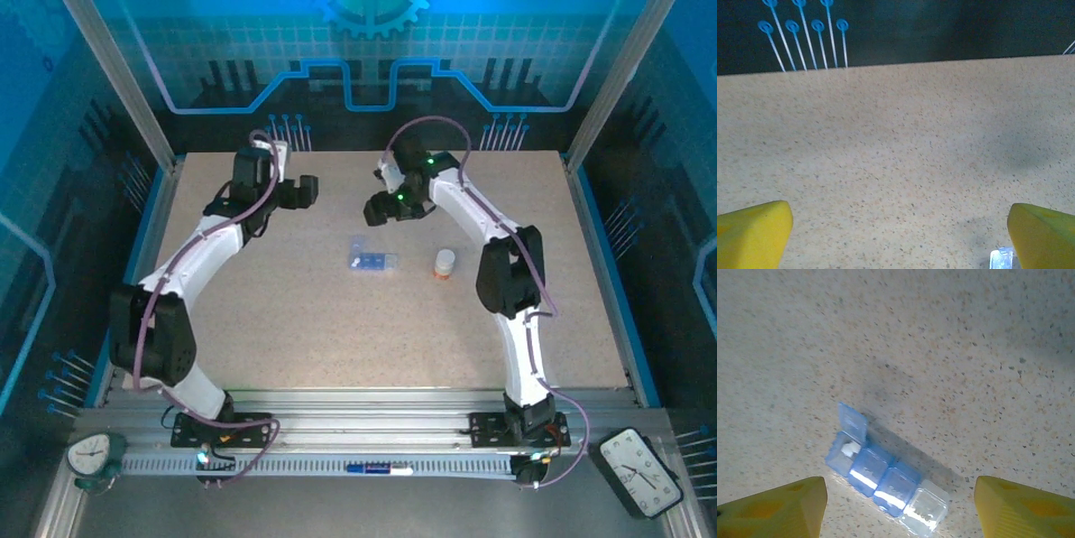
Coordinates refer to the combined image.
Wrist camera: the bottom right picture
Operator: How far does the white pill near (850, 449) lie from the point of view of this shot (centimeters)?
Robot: About 19.6 centimeters
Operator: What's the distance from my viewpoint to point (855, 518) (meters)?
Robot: About 0.225 meters
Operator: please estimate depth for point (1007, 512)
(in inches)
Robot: About 2.7 inches
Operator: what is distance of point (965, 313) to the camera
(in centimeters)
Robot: About 17.6 centimeters
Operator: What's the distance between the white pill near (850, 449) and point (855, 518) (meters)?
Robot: About 0.083 meters
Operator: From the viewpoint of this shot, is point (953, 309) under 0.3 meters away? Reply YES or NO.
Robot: YES
